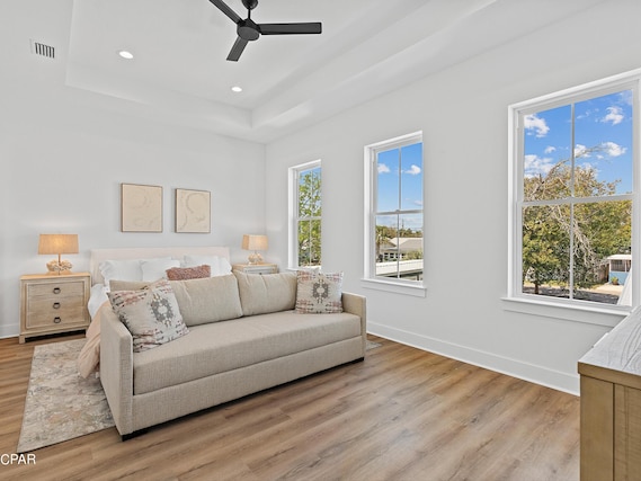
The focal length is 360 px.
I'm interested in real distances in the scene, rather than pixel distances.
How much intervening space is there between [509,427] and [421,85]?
3.07m

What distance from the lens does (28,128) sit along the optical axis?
413 centimetres

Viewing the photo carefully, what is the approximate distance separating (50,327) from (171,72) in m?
3.15

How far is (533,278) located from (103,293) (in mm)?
4311

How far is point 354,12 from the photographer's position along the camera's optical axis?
9.91 feet

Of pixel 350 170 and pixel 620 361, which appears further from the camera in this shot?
pixel 350 170

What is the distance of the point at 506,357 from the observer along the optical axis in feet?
9.97

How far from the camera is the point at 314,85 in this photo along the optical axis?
4027 mm

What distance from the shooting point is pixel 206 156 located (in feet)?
18.0

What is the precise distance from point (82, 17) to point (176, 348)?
2.94m

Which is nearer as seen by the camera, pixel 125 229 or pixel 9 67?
pixel 9 67

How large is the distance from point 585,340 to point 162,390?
290 centimetres

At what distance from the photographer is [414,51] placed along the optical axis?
3096 millimetres

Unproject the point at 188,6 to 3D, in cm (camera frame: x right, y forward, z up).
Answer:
(-108, 290, 191)

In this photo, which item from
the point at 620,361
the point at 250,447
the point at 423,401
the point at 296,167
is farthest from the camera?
the point at 296,167

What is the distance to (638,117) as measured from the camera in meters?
2.46

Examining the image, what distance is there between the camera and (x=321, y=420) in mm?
2254

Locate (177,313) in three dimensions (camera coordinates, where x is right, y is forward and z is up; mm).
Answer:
(-1039, 2575, -531)

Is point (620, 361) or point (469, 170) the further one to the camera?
point (469, 170)

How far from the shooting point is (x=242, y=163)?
588cm

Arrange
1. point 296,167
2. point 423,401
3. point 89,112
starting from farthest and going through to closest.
1. point 296,167
2. point 89,112
3. point 423,401

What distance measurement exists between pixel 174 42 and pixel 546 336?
4.20m

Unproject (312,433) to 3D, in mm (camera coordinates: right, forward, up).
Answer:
(-48, 2113, -1140)
